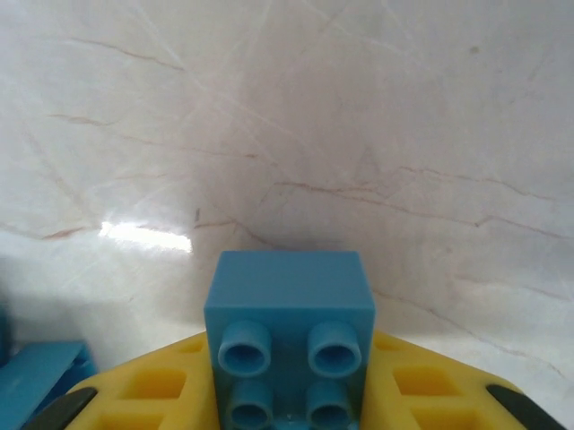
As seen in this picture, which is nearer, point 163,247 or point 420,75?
point 420,75

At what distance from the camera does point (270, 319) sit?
0.217 ft

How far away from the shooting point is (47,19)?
7.2cm

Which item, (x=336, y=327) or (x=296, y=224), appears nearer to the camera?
(x=336, y=327)

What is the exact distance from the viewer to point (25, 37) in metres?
0.073

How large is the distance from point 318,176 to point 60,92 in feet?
0.199

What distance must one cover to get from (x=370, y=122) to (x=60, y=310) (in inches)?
3.96

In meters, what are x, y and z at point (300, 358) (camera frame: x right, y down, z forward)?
(0.003, 0.028, 0.070)

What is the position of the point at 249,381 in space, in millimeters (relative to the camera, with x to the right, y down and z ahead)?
(-7, 34, 72)

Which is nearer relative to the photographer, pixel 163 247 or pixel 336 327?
pixel 336 327

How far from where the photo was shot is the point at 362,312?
65mm

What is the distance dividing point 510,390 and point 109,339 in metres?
0.103

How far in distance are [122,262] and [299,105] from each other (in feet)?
0.203

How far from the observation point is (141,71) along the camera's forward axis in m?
0.075

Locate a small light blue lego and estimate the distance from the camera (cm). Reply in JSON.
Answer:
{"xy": [290, 287], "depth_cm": 7.0}

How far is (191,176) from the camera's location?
84 mm

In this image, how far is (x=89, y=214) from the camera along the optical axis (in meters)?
0.089

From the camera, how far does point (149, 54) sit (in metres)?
0.073
